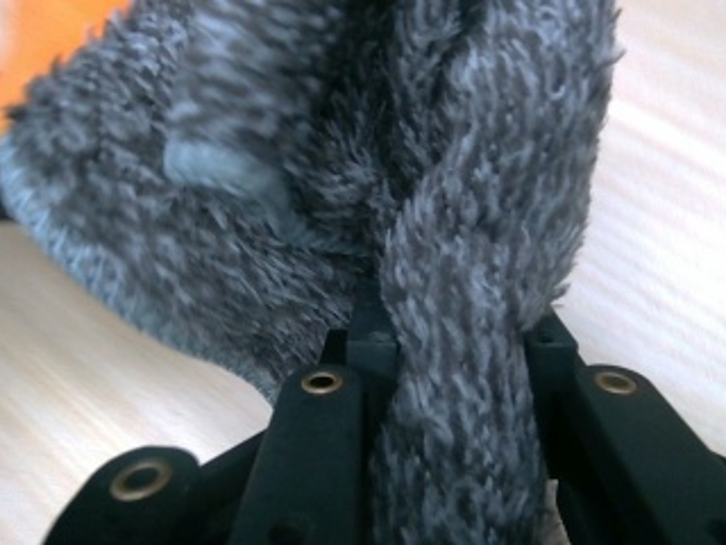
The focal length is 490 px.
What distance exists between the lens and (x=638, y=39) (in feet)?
0.647

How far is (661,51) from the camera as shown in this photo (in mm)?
194

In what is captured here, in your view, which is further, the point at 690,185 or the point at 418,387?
the point at 690,185

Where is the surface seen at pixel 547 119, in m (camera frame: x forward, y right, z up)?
(0.073, 0.028, 0.023)

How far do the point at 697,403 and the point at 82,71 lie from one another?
7.63 inches

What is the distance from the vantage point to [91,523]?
0.177 ft

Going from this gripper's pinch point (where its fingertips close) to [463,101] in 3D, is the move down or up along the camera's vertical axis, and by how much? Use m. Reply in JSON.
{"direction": "up", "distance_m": 0.033}

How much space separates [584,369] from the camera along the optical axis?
0.242ft

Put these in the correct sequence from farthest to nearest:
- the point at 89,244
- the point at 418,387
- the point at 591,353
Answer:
the point at 591,353 > the point at 89,244 > the point at 418,387

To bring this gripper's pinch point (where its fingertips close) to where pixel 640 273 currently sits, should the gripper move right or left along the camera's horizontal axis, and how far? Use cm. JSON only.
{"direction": "right", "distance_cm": 8.4}

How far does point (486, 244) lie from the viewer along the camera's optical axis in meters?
0.074

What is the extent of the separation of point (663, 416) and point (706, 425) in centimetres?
12.4

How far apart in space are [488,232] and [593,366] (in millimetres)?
26

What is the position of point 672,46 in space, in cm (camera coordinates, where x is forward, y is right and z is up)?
(19.4, 12.9, 9.4)

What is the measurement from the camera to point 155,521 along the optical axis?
0.054 meters

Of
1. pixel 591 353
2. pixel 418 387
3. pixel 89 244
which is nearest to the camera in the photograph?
pixel 418 387

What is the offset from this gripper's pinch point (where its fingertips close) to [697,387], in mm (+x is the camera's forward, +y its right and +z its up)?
(47, 96, -32)

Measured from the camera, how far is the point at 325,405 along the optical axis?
68mm

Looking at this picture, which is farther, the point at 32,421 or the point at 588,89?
the point at 32,421

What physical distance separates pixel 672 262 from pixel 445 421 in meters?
0.145

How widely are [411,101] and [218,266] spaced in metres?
0.048

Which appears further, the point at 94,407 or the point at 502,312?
the point at 94,407

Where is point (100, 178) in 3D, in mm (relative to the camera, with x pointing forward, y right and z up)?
(95, -49, 18)

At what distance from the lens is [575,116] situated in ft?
0.243

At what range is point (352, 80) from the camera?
8.7 centimetres

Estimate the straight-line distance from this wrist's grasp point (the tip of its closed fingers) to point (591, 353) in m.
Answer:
0.086
